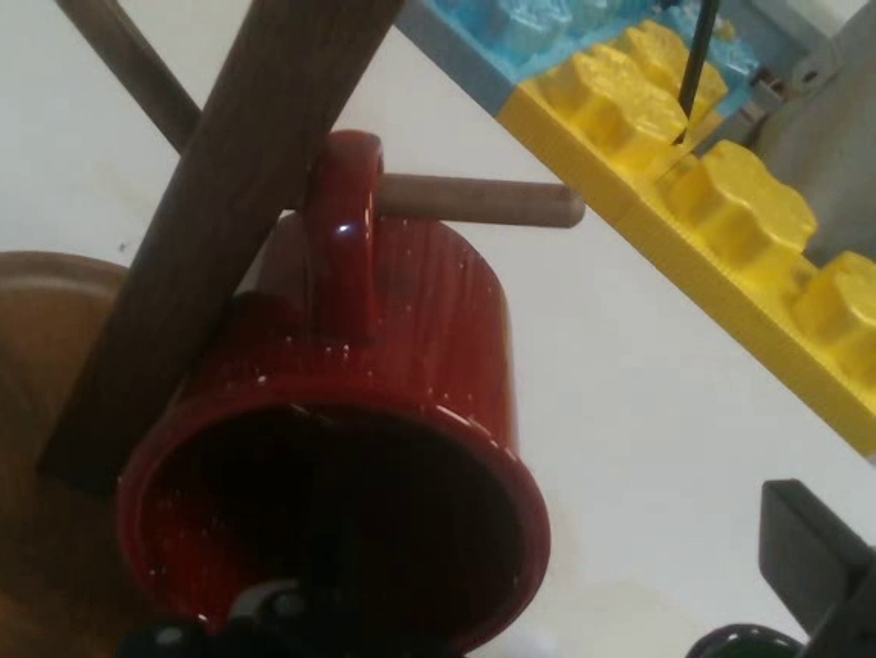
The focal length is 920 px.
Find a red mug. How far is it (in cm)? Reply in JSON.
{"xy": [286, 455], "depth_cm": 27.4}
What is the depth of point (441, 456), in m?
0.266
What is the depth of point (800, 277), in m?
0.876
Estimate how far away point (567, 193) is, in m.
0.192
